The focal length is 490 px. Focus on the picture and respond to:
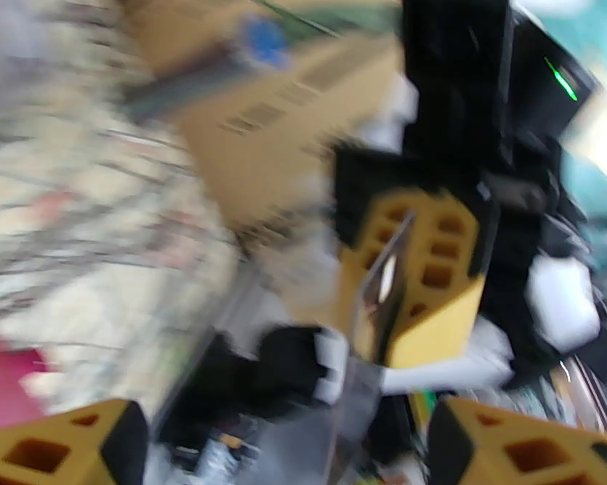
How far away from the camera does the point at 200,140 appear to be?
0.724 meters

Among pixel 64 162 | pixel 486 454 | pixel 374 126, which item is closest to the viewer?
pixel 486 454

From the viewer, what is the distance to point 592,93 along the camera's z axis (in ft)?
0.749

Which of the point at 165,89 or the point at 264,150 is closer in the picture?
the point at 165,89

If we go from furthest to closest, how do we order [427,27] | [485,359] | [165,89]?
[165,89], [485,359], [427,27]

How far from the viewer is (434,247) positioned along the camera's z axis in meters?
0.165

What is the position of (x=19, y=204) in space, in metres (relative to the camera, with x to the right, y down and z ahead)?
(-0.239, -0.026, 0.356)

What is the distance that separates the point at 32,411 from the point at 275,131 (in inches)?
20.89

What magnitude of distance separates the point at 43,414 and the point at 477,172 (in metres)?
0.327

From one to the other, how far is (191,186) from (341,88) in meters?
0.256

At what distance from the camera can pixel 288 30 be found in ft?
2.136

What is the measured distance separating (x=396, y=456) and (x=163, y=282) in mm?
537

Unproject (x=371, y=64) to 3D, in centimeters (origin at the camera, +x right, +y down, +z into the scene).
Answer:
(9.8, -25.1, 65.6)

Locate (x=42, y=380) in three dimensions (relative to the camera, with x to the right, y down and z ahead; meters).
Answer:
(-0.197, 0.111, 0.320)

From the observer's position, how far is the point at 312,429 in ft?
2.383

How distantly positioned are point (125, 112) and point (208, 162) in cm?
19.5

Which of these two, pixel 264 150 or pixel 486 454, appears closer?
pixel 486 454

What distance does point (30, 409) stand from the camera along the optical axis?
292 mm

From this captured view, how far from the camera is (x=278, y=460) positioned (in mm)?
599

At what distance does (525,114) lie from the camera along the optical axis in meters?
0.234

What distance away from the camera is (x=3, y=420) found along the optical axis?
26.7 centimetres

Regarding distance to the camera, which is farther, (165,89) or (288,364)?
(165,89)

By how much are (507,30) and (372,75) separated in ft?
1.773
